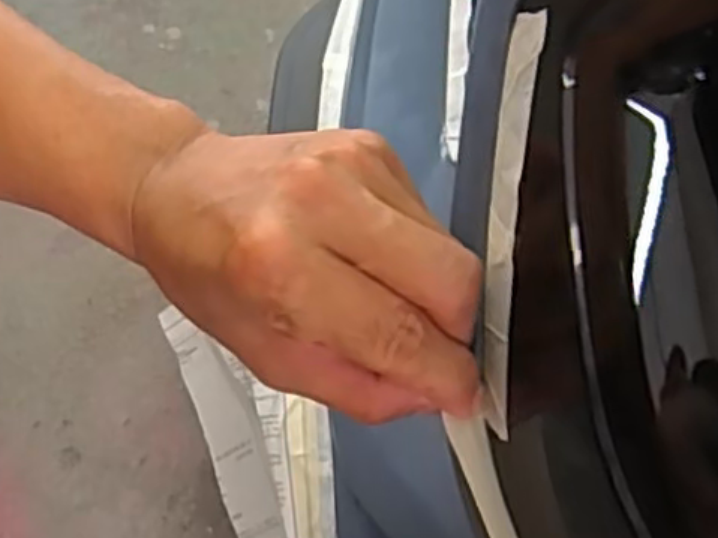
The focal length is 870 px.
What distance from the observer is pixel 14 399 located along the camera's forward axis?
0.656m

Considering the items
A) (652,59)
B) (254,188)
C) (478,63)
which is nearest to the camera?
(652,59)

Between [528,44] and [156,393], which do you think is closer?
[528,44]

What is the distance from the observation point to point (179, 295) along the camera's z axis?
11.56 inches

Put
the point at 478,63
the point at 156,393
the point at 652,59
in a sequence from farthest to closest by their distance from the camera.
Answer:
the point at 156,393, the point at 478,63, the point at 652,59

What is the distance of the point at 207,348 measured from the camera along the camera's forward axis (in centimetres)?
61.1

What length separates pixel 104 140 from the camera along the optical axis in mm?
290

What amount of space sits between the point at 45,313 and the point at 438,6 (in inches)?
15.23

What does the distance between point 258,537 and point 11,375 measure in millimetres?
243

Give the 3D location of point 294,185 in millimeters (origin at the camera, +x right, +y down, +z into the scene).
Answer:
(-19, -24, 251)

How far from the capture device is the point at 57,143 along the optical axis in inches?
11.13

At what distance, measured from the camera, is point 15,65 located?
0.285 m

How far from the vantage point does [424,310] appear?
260mm

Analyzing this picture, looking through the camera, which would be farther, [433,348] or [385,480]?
[385,480]

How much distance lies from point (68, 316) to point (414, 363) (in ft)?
1.667

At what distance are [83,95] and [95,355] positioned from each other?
436 millimetres

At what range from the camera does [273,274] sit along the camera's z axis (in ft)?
0.802

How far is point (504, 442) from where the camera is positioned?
0.287m

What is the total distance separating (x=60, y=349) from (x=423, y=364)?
0.497m

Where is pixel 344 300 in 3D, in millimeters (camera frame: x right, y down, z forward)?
(-5, 9, 249)

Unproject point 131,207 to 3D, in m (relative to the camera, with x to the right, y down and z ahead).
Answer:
(-0.078, -0.021, 0.291)

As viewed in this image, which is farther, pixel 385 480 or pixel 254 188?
pixel 385 480

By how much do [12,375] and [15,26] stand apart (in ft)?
1.444
